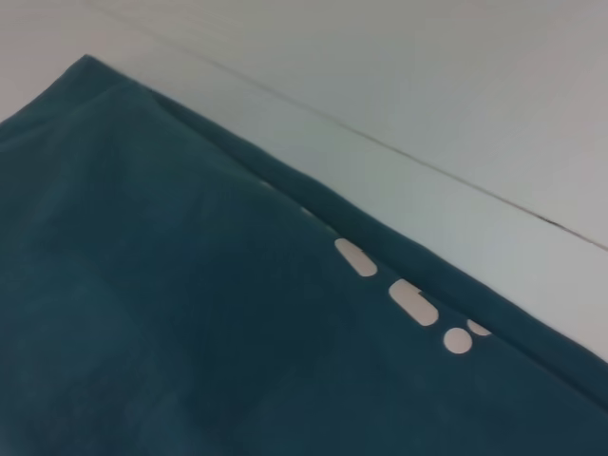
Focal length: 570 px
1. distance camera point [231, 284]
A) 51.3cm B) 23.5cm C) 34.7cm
C) 34.7cm
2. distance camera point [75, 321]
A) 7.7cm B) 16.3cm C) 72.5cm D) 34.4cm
D) 34.4cm
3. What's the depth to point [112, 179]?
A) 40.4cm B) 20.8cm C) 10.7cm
A) 40.4cm
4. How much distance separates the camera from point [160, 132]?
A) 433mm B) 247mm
A) 433mm
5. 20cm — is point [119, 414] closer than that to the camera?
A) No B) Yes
A) No
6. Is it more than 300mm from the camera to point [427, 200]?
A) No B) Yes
B) Yes
